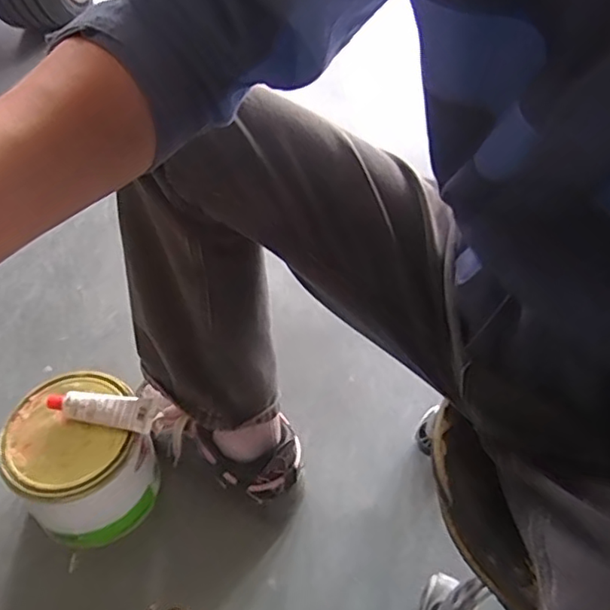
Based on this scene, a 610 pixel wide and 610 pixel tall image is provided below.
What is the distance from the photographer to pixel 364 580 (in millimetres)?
689

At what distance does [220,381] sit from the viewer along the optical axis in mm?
635

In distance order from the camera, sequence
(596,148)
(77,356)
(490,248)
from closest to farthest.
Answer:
(596,148) < (490,248) < (77,356)

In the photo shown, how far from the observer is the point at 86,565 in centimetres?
67.4

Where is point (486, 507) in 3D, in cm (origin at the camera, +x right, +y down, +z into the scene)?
(15.1, 17.0, 53.2)

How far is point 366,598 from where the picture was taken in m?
0.676

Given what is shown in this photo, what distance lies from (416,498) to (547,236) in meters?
0.522

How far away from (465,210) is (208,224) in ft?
0.904

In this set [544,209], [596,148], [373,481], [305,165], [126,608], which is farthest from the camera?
[373,481]

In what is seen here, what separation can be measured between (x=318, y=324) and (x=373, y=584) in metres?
0.361

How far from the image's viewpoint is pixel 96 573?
2.189 ft

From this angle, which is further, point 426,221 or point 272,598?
point 272,598

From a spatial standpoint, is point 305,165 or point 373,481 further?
point 373,481

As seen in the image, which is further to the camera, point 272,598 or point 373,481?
point 373,481

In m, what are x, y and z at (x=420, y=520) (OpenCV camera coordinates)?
(0.132, 0.252, 0.727)

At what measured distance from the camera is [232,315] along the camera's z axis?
0.605 metres

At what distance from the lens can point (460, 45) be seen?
28.5 cm

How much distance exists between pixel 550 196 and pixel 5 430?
2.028 feet

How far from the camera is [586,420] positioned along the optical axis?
395mm

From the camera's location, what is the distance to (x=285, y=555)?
700 millimetres

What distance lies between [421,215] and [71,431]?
0.446m

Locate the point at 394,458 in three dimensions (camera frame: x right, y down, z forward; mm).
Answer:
(109, 192, 774)

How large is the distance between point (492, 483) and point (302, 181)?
311 millimetres
